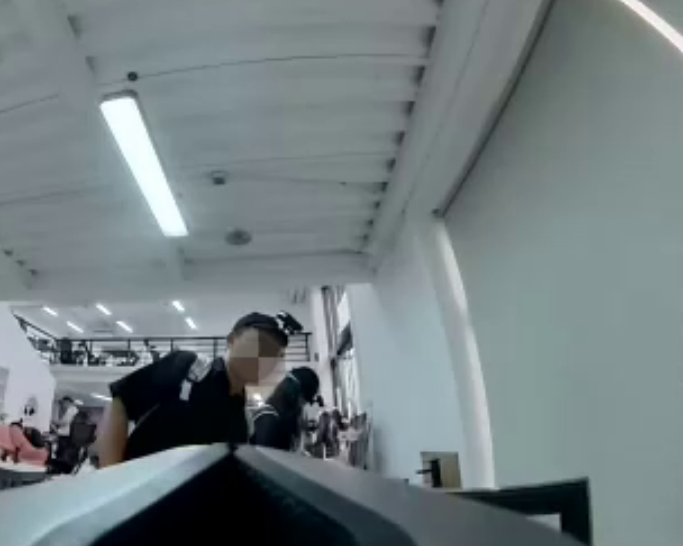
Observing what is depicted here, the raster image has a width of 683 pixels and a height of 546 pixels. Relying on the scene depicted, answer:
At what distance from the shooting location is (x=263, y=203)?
263.7 centimetres

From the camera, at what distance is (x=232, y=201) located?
8.288 ft

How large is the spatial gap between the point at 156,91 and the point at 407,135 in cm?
159.2

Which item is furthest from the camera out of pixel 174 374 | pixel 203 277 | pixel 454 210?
pixel 203 277

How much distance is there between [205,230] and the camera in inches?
110.09

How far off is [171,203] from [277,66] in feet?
3.409

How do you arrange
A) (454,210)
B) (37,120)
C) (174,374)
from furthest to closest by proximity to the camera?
1. (454,210)
2. (37,120)
3. (174,374)

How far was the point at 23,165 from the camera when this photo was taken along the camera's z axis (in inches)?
64.06

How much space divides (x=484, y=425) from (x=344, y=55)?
7.167 ft

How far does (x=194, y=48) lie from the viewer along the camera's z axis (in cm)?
142.0

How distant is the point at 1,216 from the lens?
194.2cm

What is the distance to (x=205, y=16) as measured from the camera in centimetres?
130.0

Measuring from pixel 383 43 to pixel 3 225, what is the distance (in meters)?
3.341

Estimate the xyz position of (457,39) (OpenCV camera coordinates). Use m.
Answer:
(0.624, -1.119, 1.530)

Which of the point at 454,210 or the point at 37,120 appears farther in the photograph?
the point at 454,210

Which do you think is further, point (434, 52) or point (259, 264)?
point (259, 264)

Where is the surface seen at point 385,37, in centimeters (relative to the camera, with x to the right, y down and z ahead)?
(29.2, -122.0, 163.7)

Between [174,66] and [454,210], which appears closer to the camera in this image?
[174,66]

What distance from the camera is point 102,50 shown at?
49.06 inches

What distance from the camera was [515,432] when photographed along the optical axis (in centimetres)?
173.8

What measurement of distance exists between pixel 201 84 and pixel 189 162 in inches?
24.62

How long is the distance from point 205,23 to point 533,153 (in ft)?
5.534

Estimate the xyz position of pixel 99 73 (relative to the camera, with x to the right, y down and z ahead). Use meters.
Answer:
(-1.201, -1.109, 1.340)
